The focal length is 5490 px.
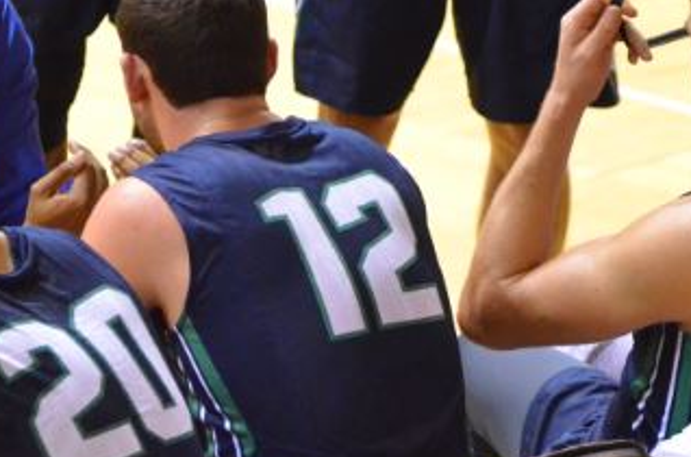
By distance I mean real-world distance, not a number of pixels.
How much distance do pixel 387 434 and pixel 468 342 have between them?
62.5 inches

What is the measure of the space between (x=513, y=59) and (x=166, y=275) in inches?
146

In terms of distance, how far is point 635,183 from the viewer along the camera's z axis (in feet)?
44.7

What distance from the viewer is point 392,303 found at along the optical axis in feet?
23.9

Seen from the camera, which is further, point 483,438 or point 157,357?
point 483,438

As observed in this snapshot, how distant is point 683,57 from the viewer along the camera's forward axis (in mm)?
15446

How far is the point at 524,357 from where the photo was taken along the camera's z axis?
8.66 m

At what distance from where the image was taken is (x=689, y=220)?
24.1ft

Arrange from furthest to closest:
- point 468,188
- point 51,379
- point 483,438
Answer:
point 468,188
point 483,438
point 51,379

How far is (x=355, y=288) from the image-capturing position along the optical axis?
23.8 feet

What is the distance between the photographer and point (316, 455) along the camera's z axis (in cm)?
723

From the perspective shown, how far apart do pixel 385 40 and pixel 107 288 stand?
3.98 meters

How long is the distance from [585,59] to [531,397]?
0.79m

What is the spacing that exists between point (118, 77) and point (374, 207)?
23.2 ft

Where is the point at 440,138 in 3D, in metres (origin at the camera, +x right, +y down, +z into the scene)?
(0.24, -0.23, 14.04)

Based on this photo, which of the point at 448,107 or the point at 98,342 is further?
the point at 448,107

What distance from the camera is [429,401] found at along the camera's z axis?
24.2 ft

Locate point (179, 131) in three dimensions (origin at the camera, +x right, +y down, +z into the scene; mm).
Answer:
(-238, -138, 7849)

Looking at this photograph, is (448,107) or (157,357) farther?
(448,107)

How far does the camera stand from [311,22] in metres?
11.0

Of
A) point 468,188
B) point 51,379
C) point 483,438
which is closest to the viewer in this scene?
point 51,379

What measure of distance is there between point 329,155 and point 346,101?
11.4 ft

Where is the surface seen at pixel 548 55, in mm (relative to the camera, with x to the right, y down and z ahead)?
(406, -345, 10968)
